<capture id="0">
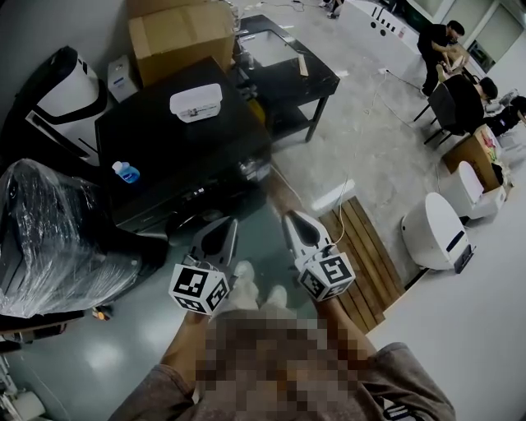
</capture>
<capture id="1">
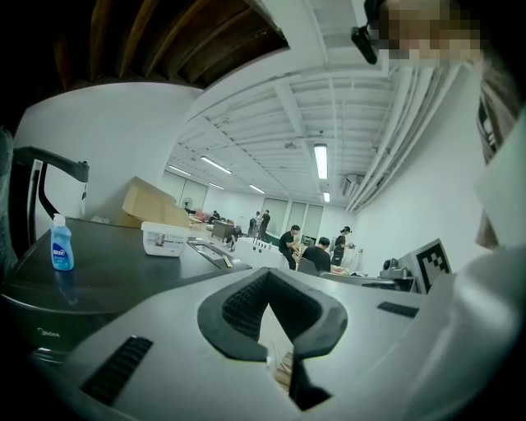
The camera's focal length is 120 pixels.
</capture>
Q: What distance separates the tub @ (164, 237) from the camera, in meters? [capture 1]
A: ~0.32 meters
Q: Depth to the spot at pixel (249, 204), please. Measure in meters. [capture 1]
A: ~5.13 meters
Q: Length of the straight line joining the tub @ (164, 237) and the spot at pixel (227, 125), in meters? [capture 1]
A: ~2.59 meters
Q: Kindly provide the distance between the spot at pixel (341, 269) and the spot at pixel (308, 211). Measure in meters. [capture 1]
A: ~2.72 meters
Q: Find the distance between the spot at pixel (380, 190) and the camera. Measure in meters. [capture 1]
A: ~2.11 meters
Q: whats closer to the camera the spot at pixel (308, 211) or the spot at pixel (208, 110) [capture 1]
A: The spot at pixel (208, 110)
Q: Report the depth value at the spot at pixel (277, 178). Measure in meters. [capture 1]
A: ~4.53 meters
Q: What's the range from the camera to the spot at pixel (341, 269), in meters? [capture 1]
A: ~2.27 meters
